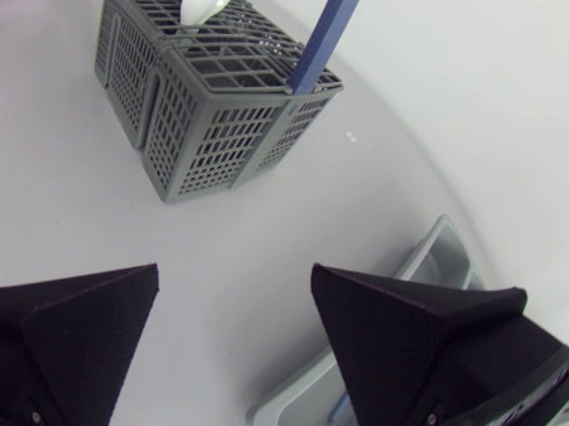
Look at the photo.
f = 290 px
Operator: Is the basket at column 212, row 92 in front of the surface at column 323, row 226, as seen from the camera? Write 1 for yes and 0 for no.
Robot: 1
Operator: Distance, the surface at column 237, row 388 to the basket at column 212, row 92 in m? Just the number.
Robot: 0.195
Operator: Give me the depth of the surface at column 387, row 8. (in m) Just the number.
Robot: 0.542
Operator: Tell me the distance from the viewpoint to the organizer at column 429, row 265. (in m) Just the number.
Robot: 0.380
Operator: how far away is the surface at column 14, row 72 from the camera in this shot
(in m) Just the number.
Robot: 0.187
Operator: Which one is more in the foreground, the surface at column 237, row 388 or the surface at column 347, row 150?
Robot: surface at column 237, row 388
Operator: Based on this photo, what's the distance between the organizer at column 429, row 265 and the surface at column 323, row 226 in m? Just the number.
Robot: 0.199
